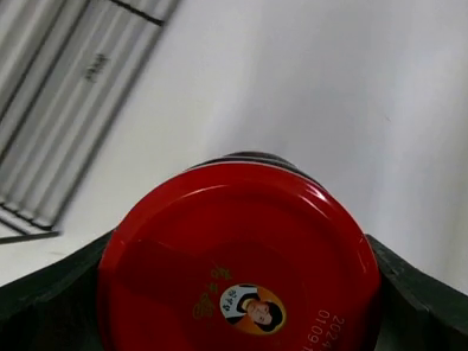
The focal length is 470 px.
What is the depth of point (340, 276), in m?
0.104
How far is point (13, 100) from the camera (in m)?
0.425
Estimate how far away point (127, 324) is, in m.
0.106
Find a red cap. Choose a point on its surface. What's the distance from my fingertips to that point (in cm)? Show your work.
Where the fingertips would meet: pixel (244, 239), depth ≈ 14.9 cm
Red cap: pixel (237, 294), depth ≈ 10.5 cm
Ahead = object depth - fingertip depth = 10.5 - 14.9 = -4.4 cm
Right of the fingertips ≈ 0.0 cm
Down from the fingertips ≈ 0.8 cm
Distance = sqrt(ahead^2 + right^2 + down^2) = sqrt((-4.4)^2 + 0.0^2 + 0.8^2) = 4.5 cm
